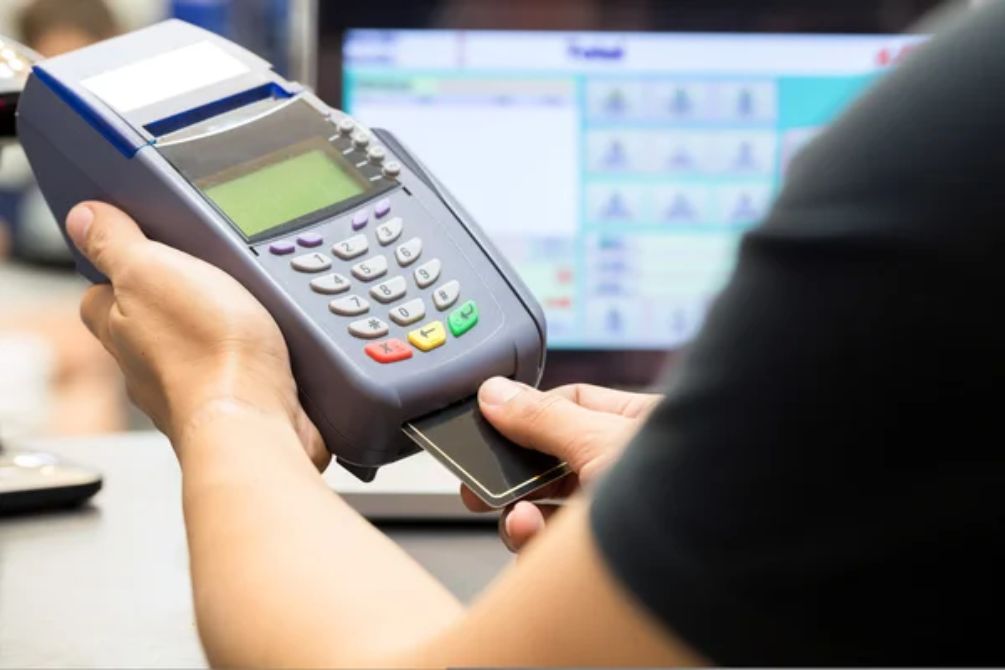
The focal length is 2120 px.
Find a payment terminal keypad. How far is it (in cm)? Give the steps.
Position in the image: (382, 283)
Edges: (302, 233), (463, 335)
Size in the image = √((463 − 302)² + (335 − 233)²) = 191 px
Real size ≈ 6.5 cm
Depth = focal length × real size / size in the image = 2120 × 6.5 / 191 = 72.1 cm
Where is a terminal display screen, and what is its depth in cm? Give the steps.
Position in the image: (283, 188)
Edges: (213, 201), (357, 173)
Size in the image = √((357 − 213)² + (201 − 173)²) = 147 px
Real size ≈ 5.1 cm
Depth = focal length × real size / size in the image = 2120 × 5.1 / 147 = 73.6 cm
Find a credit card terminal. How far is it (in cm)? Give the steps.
Position in the image: (300, 242)
Edges: (64, 56), (566, 473)
Size in the image = √((566 − 64)² + (473 − 56)²) = 653 px
Real size ≈ 22.6 cm
Depth = focal length × real size / size in the image = 2120 × 22.6 / 653 = 73.4 cm
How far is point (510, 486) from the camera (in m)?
0.694
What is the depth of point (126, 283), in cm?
72.5
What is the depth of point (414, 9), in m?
0.946
